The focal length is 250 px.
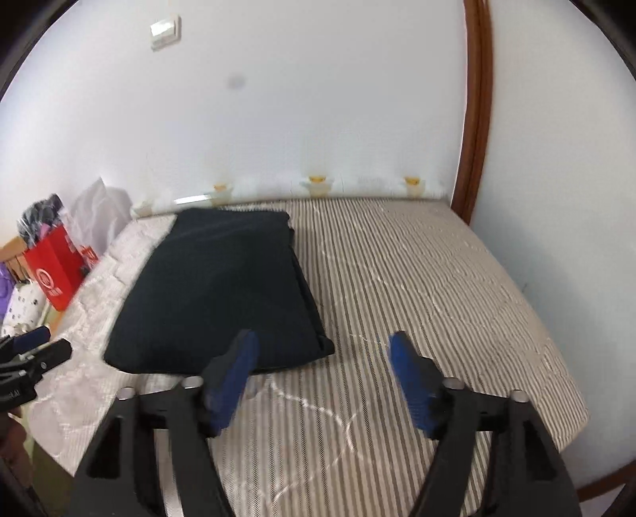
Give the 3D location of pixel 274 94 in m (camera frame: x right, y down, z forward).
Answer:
(-0.105, -0.397, 0.439)

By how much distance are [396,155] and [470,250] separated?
1.000 ft

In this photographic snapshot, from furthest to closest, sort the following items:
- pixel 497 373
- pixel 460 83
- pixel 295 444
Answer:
pixel 460 83, pixel 497 373, pixel 295 444

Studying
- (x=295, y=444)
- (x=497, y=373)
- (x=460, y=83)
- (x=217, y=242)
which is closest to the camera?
(x=295, y=444)

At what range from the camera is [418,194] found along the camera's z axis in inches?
22.27

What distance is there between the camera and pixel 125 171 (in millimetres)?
494

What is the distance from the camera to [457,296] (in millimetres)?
318

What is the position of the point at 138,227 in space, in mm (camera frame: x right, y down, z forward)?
(-485, -117, 509)

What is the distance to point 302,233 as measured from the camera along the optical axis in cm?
44.8

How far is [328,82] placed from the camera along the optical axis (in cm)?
42.8

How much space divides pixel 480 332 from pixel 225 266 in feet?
1.089

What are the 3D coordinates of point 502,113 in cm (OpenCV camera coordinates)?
(43.1, -37.5, 37.1)

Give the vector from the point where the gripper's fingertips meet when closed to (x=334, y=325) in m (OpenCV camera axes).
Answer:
(0.015, 0.028, 0.161)

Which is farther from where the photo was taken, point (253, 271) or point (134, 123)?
point (134, 123)

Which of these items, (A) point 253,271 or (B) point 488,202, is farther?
(B) point 488,202

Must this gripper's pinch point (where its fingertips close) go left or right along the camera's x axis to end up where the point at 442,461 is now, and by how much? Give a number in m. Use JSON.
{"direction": "right", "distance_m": 0.026}

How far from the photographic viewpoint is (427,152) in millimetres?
544

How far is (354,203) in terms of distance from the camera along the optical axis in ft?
1.778

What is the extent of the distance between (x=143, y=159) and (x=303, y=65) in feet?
1.565

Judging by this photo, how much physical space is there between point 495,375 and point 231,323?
305 millimetres

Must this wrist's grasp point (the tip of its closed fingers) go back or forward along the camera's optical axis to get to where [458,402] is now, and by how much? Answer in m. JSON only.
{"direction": "back", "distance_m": 0.072}

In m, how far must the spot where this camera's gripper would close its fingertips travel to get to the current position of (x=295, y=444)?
0.135

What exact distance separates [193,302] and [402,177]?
0.562 m

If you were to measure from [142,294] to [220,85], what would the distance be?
47.7cm

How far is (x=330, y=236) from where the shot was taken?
0.439 metres

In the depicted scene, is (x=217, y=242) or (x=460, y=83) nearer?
(x=217, y=242)

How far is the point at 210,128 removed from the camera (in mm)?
472
